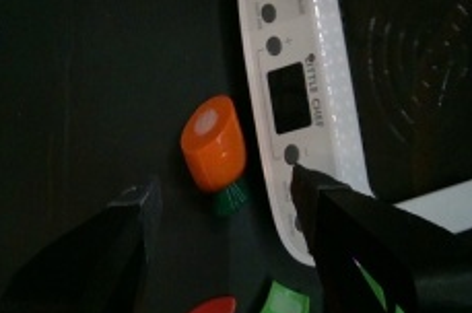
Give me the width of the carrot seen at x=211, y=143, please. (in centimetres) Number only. 3.4
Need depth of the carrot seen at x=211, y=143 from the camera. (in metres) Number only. 0.178
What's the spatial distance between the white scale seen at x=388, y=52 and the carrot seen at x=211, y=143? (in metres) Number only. 0.112
